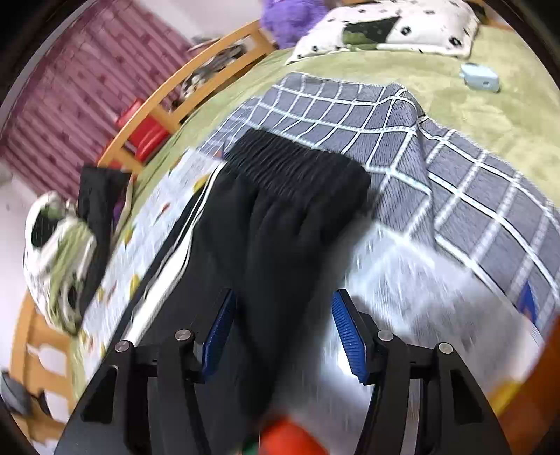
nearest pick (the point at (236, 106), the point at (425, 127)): the point at (425, 127)
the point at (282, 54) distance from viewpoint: 0.728 m
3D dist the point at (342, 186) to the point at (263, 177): 0.064 m
